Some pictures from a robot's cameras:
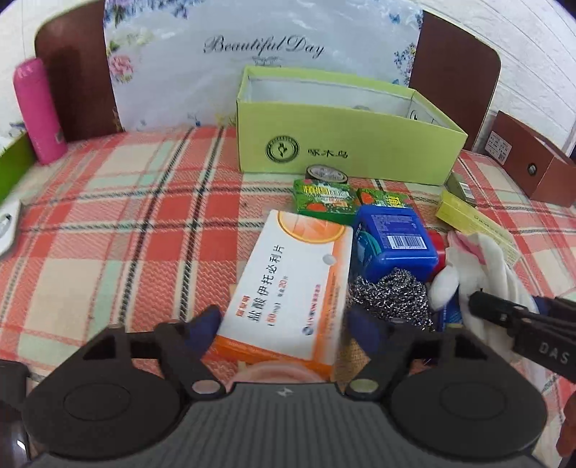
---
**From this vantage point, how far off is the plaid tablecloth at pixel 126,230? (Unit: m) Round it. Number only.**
0.23

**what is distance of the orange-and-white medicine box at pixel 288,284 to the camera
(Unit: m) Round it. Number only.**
0.16

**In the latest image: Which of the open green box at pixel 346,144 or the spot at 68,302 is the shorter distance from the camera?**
spot at 68,302

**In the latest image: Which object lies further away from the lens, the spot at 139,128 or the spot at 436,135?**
spot at 139,128

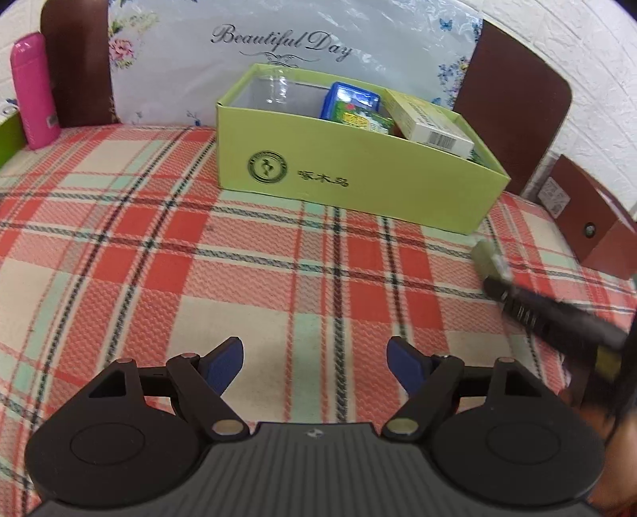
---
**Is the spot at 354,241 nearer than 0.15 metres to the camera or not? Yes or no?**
No

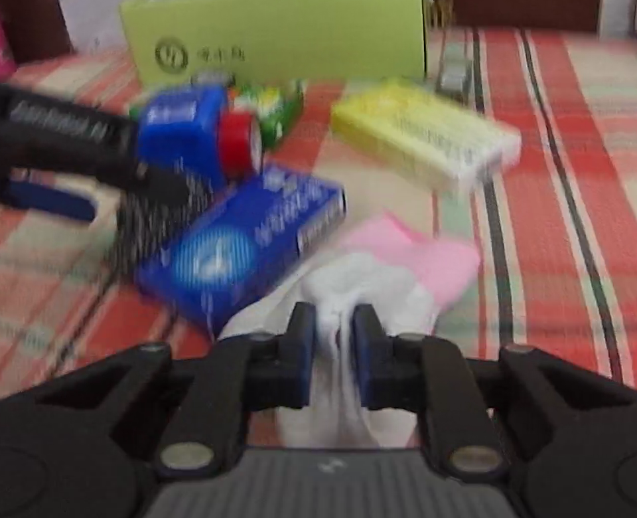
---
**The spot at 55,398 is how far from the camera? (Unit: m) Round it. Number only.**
0.07

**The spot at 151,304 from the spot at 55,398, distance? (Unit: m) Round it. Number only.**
0.17

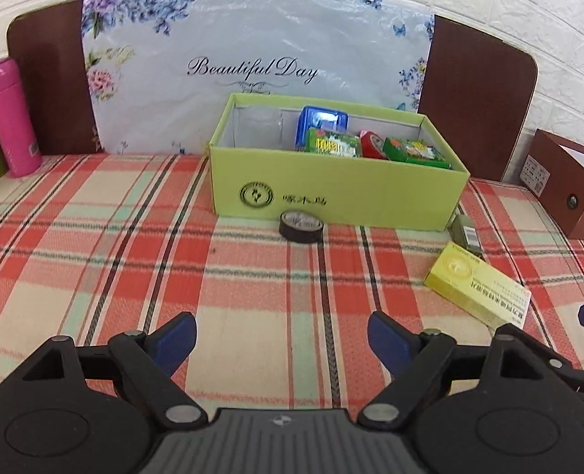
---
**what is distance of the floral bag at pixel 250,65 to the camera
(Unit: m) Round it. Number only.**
0.40

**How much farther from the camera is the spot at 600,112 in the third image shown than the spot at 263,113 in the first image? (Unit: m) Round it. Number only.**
0.09

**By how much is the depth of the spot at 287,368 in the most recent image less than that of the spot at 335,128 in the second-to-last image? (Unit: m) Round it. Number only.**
0.10

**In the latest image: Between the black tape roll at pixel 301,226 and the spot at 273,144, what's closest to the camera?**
black tape roll at pixel 301,226

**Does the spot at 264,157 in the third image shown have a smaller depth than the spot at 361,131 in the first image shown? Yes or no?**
No

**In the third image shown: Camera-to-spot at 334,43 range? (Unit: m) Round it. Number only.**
0.37

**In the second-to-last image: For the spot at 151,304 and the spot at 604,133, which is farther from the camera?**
spot at 604,133

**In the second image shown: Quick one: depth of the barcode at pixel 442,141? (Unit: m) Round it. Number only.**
0.23

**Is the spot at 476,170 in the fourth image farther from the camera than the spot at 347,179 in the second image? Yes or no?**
Yes

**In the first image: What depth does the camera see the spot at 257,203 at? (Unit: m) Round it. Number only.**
0.26

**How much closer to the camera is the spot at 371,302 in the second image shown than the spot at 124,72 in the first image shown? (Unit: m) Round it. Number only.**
0.07

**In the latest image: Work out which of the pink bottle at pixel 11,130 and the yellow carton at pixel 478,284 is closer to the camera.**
yellow carton

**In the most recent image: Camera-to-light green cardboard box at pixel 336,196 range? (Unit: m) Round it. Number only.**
0.35

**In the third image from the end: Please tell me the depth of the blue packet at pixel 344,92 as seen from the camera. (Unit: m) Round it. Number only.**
0.28

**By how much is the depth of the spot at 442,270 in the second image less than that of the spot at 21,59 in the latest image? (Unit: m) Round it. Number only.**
0.08

